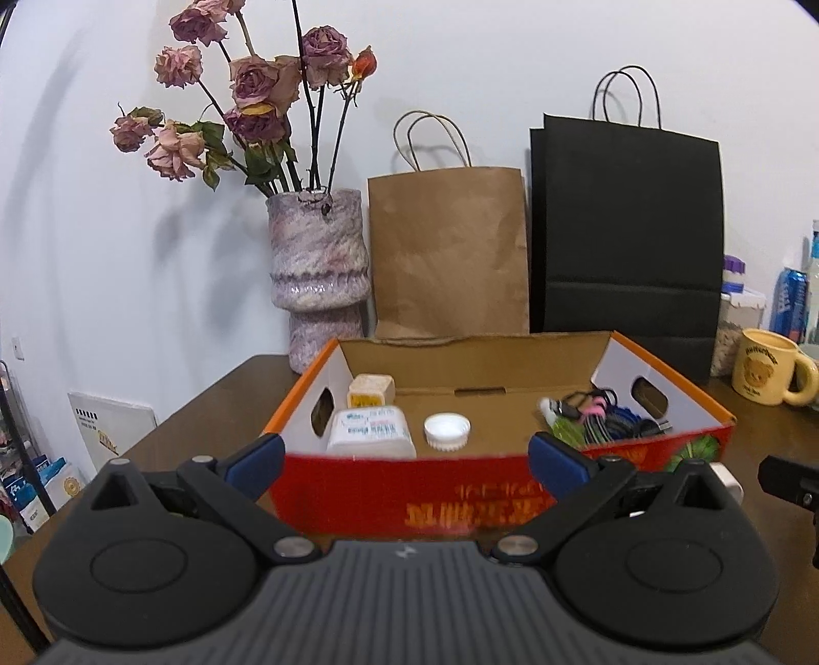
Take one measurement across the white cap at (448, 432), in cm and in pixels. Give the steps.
Real size ≈ 4.0 cm
Edges: (424, 432), (470, 432)
Size in the image = 470 − 424 = 46 px
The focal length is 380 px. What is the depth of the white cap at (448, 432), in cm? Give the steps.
Depth = focal length × real size / size in the image = 380 × 4.0 / 46 = 33.0 cm
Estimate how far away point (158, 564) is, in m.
0.045
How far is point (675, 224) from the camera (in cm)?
36.4
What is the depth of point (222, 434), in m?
0.357
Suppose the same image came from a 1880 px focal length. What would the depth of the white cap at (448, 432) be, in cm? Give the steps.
Depth = focal length × real size / size in the image = 1880 × 4.0 / 46 = 163.5 cm
